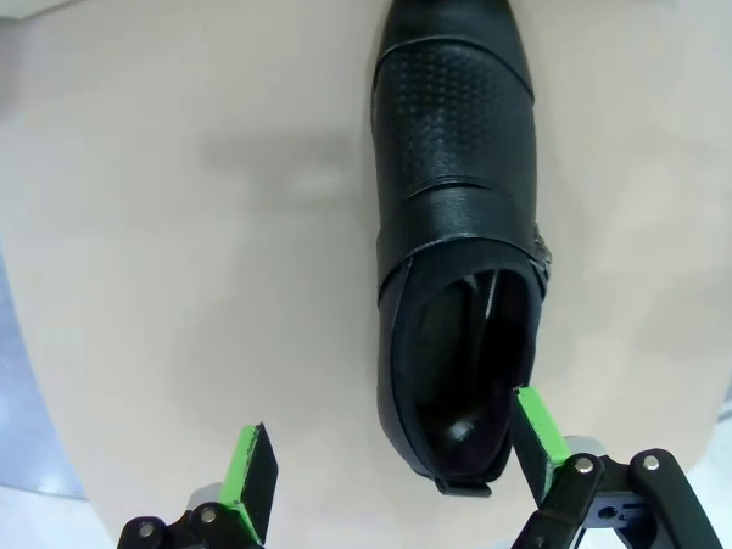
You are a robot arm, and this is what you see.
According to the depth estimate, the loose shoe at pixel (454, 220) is 16.2 centimetres from the camera.
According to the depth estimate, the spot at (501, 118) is 19.0 centimetres from the camera.
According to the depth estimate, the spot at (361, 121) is 22.8 centimetres from the camera.
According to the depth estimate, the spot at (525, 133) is 20.2 centimetres from the camera.
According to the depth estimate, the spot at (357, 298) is 25.6 centimetres from the camera.
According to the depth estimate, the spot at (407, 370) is 17.7 centimetres from the camera.
